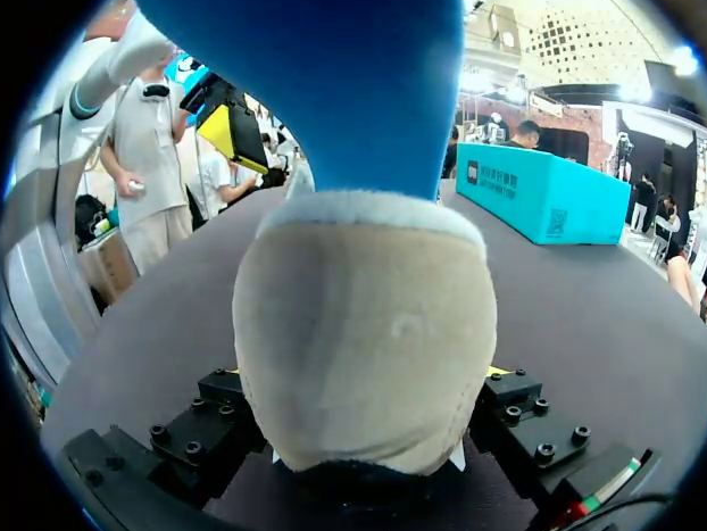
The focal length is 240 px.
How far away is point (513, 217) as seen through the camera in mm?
342

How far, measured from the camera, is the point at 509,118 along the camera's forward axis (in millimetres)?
3908

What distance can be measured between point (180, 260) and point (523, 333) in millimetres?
466

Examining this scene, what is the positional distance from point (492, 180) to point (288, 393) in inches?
19.36

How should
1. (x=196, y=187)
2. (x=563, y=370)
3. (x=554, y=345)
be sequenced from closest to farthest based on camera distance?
(x=563, y=370) < (x=554, y=345) < (x=196, y=187)

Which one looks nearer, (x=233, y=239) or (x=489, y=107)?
(x=233, y=239)

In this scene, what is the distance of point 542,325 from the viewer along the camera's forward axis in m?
0.152

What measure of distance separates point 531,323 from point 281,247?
20.4cm

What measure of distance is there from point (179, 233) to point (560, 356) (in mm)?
1298

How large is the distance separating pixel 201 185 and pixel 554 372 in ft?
6.020

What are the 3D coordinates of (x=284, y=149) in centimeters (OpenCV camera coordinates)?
(-92.5, -152.3, 280.9)

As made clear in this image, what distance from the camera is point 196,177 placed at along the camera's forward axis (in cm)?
132.7

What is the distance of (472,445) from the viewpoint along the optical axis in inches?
3.50

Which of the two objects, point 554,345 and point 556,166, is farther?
point 556,166

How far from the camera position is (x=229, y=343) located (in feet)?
0.554

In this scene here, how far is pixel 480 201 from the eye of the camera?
0.459m

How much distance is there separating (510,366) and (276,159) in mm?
3007

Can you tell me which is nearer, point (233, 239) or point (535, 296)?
point (535, 296)

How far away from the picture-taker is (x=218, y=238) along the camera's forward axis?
39.7cm

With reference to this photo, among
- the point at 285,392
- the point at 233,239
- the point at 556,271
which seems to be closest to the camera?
the point at 285,392

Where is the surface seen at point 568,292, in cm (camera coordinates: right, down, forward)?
(23.4, 2.8, 18.2)

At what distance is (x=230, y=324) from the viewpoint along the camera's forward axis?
0.190 meters

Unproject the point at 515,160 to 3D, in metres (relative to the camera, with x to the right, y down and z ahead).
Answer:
(0.267, -0.179, 0.306)
